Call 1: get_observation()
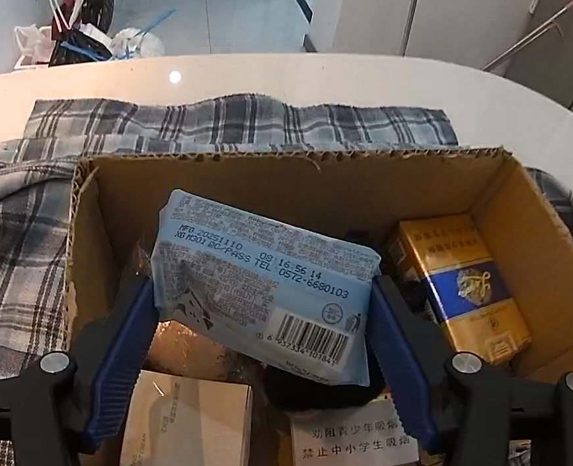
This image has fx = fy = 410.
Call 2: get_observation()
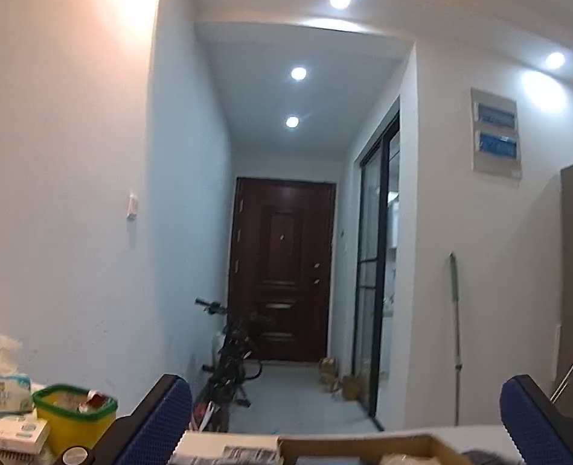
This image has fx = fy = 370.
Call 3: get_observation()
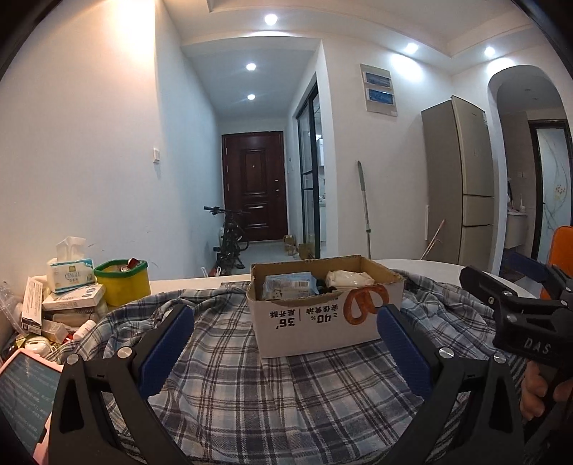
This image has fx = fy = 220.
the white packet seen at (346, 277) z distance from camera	34 cm
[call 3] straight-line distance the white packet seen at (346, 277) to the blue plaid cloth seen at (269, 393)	21 cm
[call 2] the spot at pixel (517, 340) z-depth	161 cm
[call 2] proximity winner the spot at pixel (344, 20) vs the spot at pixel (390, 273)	the spot at pixel (344, 20)
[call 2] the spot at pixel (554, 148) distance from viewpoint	177 cm
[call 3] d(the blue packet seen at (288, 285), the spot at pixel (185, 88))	218 cm
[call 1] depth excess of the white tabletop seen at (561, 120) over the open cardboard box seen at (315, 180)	25 cm
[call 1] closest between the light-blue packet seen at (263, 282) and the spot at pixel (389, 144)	the light-blue packet seen at (263, 282)
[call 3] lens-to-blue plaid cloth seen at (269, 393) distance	21 cm
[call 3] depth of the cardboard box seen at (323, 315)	26 cm
